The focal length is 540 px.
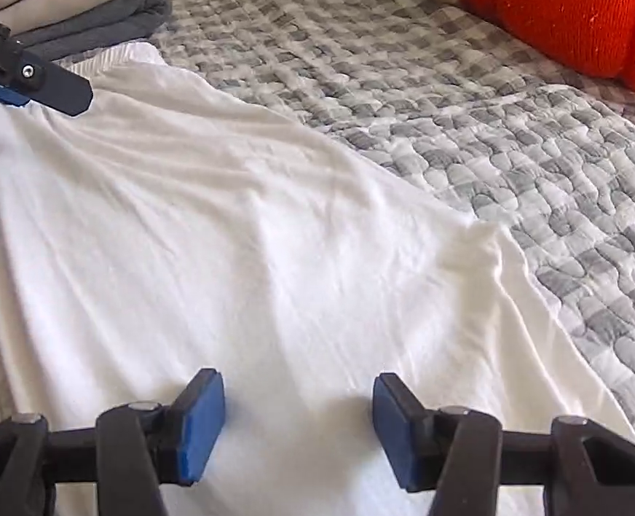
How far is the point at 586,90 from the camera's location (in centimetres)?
42.2

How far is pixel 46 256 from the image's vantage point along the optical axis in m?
0.19

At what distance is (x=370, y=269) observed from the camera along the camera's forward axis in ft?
0.67

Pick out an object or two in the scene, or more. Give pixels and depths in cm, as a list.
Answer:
- white garment [182, 223]: 20.9 cm
- checked quilt [617, 223]: 26.3 cm

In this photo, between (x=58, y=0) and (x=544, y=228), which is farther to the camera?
(x=58, y=0)

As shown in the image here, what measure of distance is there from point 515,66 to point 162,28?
0.31m

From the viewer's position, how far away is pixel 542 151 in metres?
0.30

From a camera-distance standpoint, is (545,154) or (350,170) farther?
(545,154)

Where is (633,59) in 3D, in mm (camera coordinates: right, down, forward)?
(272, -168, 384)

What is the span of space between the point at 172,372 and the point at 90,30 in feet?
1.13

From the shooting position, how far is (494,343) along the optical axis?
7.13 inches

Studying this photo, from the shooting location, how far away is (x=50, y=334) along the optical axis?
162 millimetres

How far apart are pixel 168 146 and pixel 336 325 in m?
0.13

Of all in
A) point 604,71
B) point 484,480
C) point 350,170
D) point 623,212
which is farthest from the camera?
point 604,71

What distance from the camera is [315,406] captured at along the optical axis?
0.517 feet

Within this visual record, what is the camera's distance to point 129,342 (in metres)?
0.17

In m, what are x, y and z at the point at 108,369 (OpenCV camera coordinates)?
(-0.064, 0.035, 0.157)

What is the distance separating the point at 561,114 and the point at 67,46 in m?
0.37
